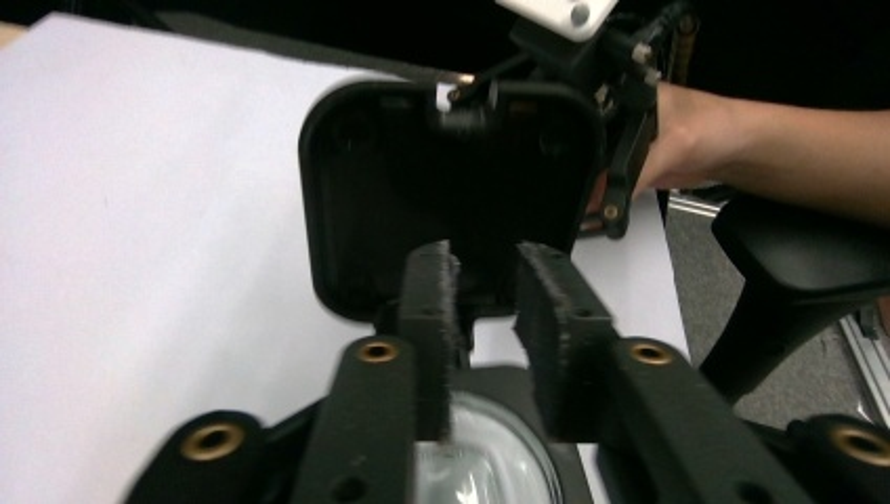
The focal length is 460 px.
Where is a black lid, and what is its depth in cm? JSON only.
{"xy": [473, 175], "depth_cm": 11.3}
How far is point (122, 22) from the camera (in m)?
1.253
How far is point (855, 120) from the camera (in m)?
0.274
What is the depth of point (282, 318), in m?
0.237
